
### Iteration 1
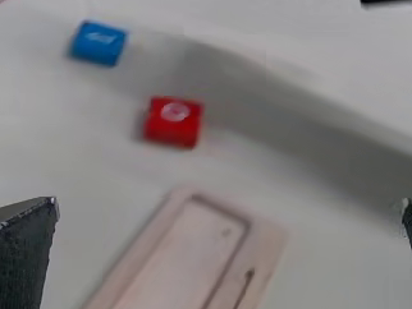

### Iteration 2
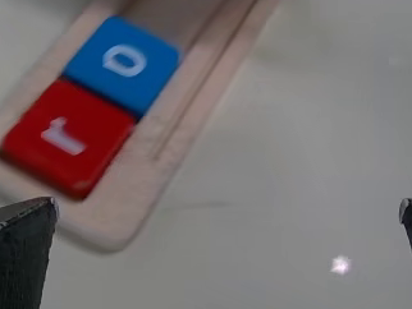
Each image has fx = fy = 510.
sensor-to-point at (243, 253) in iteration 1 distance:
0.229 metres.
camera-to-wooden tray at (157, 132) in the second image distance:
0.169 metres.
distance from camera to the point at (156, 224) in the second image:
0.154 metres.
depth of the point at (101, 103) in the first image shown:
0.287 metres.
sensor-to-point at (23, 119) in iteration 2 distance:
0.156 metres.
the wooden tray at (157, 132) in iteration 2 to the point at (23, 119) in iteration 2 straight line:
0.043 metres.
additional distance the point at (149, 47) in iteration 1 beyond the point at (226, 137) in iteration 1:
0.044 metres.
